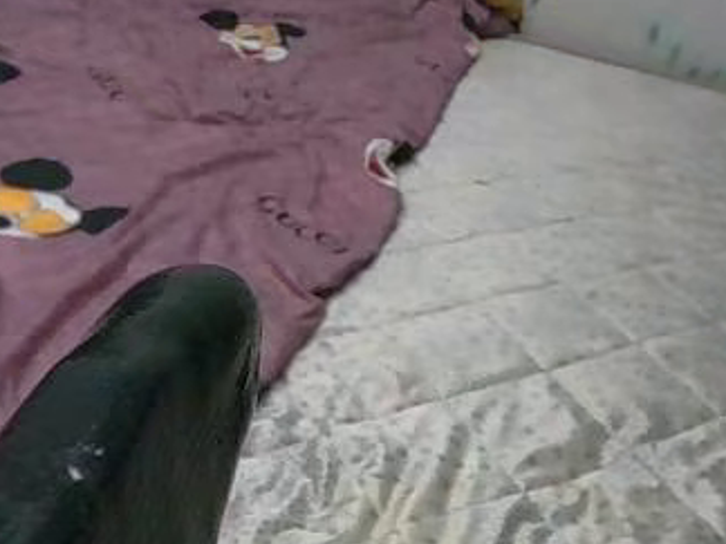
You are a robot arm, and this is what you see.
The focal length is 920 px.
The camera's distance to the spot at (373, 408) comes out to 62 cm.
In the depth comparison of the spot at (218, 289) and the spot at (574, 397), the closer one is the spot at (218, 289).
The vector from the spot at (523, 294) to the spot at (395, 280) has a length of 11 cm.
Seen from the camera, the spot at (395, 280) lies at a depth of 76 cm.
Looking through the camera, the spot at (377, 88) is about 103 cm away.
